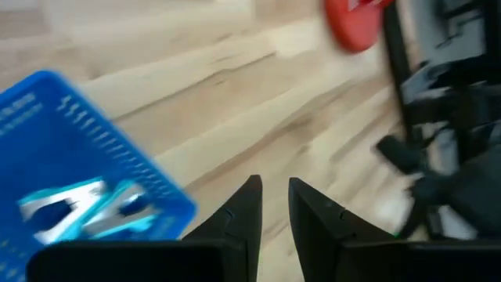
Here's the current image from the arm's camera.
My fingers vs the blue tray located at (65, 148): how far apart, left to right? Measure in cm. 18 cm left
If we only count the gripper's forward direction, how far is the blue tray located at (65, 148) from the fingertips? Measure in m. 0.11 m
